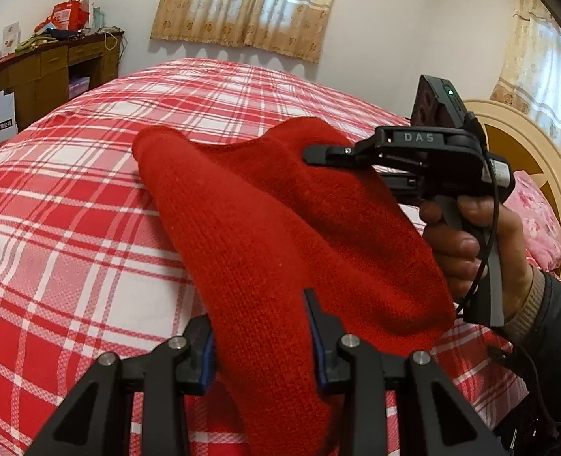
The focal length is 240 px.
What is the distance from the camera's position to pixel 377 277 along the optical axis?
0.505 ft

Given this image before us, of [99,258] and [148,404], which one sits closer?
[148,404]

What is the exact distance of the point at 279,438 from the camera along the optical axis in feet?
0.213

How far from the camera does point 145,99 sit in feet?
1.197

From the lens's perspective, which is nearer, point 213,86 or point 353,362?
point 353,362

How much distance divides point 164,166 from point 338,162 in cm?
12.4

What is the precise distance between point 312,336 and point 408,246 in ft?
0.341

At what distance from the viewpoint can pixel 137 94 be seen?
37.9cm

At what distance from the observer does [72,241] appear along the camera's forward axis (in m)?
0.132

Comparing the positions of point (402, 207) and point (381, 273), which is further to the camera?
point (402, 207)

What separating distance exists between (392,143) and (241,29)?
2066mm

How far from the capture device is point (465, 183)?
0.435 ft

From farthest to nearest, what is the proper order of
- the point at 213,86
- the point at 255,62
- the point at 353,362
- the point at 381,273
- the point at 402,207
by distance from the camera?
the point at 255,62
the point at 213,86
the point at 402,207
the point at 381,273
the point at 353,362

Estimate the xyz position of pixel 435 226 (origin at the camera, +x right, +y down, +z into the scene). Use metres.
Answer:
(0.117, -0.002, 0.155)

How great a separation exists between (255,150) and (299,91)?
0.732 meters

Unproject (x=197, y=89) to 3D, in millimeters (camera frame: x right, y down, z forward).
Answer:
(-189, -329, 479)

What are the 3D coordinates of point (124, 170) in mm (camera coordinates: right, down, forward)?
(-162, -62, 211)

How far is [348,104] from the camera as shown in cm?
90.5

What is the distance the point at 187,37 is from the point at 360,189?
218.0cm

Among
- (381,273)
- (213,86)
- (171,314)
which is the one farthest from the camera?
(213,86)

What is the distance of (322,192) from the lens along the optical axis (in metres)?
0.170

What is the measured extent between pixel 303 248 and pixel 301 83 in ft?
3.526

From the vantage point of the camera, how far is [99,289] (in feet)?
0.395
